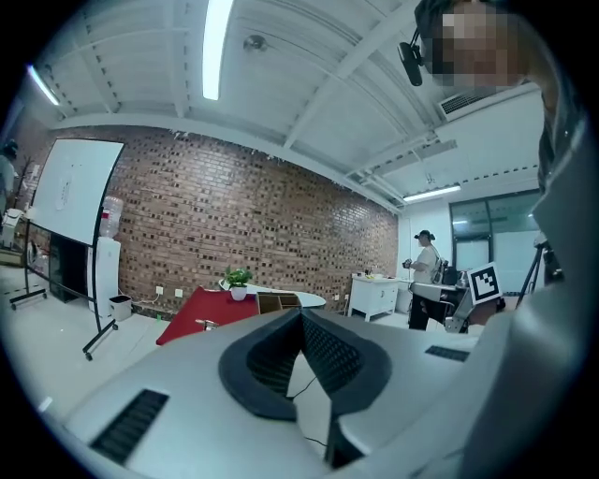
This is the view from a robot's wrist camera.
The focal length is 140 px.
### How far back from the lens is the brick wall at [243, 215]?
6.9 feet

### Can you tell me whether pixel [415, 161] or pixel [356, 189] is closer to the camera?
pixel [415, 161]

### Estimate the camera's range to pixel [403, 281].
10.5 feet

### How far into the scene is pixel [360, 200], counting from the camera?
11.5 feet

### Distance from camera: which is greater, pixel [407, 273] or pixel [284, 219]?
pixel [407, 273]

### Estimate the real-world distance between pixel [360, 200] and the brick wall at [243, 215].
9.5 feet

